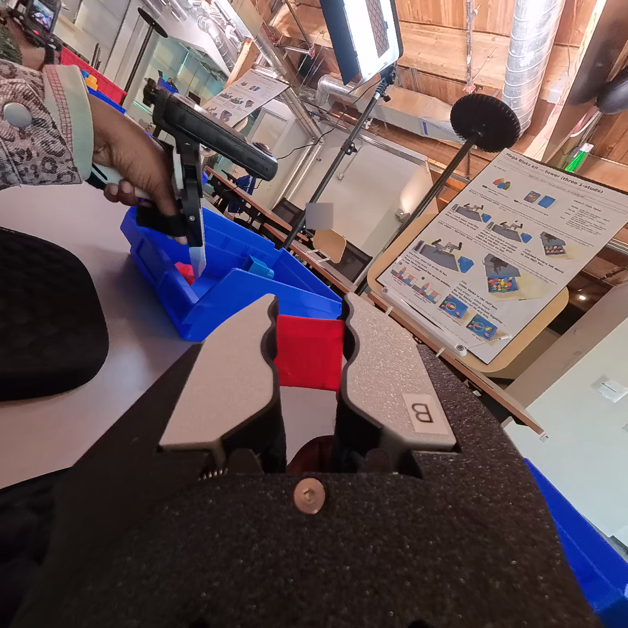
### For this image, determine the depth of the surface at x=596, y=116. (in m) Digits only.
2.359

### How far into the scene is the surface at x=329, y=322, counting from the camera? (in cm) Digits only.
12.8

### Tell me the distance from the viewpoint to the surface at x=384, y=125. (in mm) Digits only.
4104

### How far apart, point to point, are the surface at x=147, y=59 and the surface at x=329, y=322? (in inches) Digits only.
269.3

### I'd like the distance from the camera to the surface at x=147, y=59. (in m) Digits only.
4.529

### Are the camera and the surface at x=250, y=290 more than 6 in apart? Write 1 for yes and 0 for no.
1

